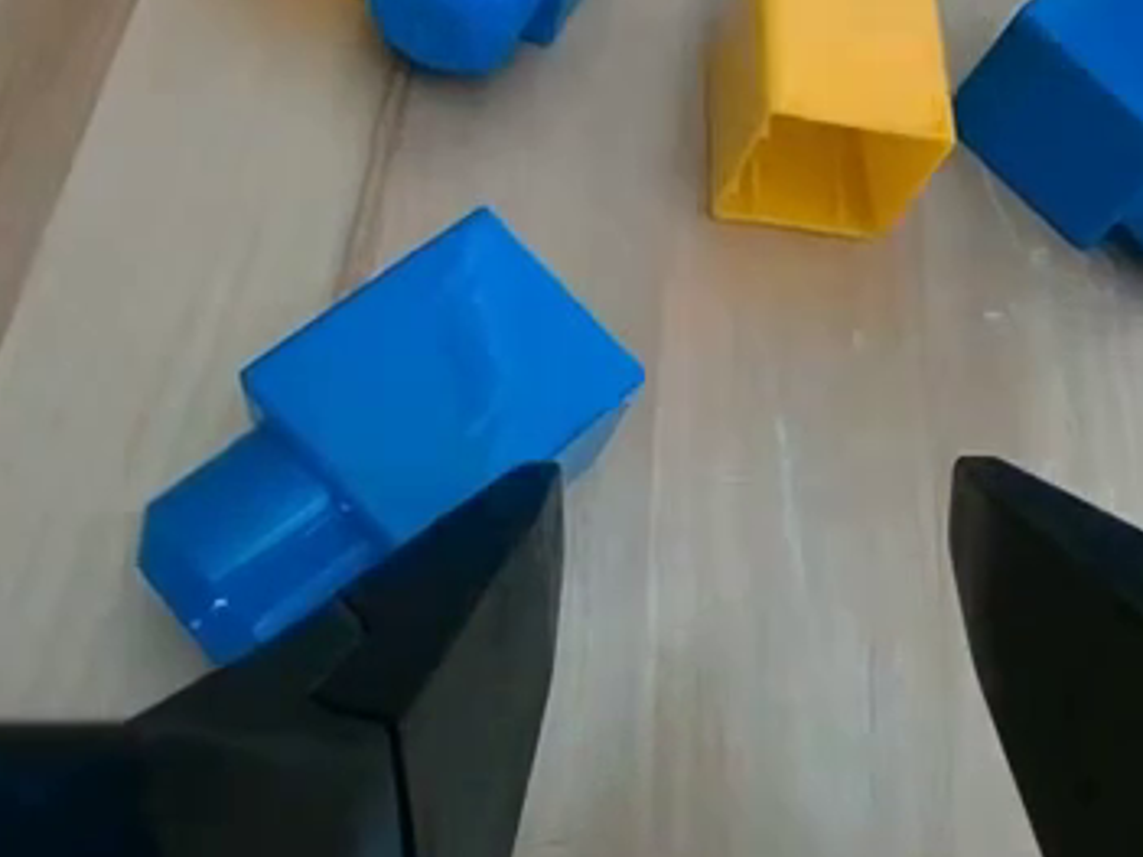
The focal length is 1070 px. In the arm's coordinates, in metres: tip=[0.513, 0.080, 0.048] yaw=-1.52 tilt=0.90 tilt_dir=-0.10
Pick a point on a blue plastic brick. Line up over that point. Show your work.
Blue plastic brick: at (405, 421)
Spot straight below the gripper: (664, 621)
Gap right in the image ≈ -0.037 m
Gap up in the image ≈ 0.013 m
Image right, in the arm's axes = (cos(yaw), sin(yaw)) = (cos(-1.52), sin(-1.52)) = (0.051, -0.999)
Image up, in the arm's axes = (-sin(yaw), cos(yaw)) = (0.999, 0.051)
Move = gap right · image right + gap up · image up = -0.037 · (0.051, -0.999) + 0.013 · (0.999, 0.051) = (0.011, 0.038) m
Target = tip + move = (0.513, 0.080) + (0.011, 0.038) = (0.524, 0.118) m
Distance to move = √(0.011² + 0.038²) = 0.040 m
Lined up already (within 0.02 m)? 0.040 ≥ 0.02, so no
